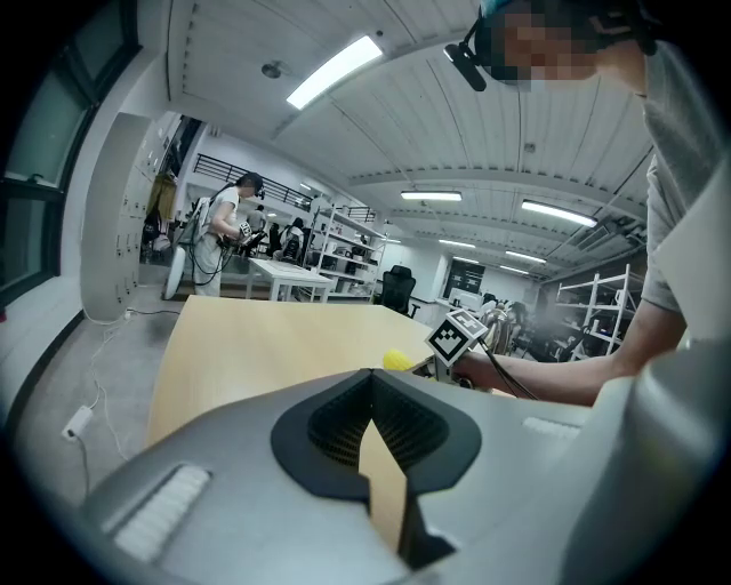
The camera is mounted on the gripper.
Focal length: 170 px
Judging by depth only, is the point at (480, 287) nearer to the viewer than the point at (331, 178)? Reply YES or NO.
NO

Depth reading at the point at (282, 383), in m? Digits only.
0.26

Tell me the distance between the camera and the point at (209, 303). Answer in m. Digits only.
0.42

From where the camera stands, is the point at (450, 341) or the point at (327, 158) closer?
point at (450, 341)

